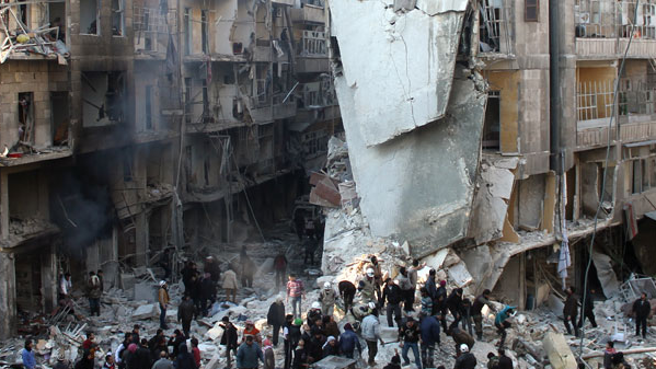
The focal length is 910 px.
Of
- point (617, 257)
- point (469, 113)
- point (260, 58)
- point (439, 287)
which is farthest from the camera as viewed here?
point (260, 58)

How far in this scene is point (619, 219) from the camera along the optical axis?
96.0ft

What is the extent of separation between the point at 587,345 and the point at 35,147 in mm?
15163

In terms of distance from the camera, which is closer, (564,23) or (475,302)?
(475,302)

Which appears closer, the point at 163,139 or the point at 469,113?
the point at 469,113

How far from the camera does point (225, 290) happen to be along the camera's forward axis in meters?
25.3

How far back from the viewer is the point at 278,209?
42375 millimetres

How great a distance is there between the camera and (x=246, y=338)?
16333 millimetres

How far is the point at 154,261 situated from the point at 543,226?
492 inches

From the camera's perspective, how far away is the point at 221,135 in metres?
34.9

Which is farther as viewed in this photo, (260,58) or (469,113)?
(260,58)

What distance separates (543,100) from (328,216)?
23.5 ft

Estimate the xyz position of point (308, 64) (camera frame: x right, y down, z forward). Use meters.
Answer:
(-0.92, -5.65, 42.60)

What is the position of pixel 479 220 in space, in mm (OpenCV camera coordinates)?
(4061, 968, 24546)

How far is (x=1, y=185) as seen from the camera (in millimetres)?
23387

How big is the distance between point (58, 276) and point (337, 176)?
8.62 m

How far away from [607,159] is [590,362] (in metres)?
7.54

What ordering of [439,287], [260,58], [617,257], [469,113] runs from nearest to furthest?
1. [439,287]
2. [469,113]
3. [617,257]
4. [260,58]

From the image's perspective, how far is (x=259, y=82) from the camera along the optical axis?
126 feet

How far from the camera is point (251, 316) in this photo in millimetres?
22469

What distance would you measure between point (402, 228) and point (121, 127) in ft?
32.7

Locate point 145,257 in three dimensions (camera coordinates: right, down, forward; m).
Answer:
(-5.91, 2.37, 29.66)

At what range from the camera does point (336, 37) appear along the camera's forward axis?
25047mm
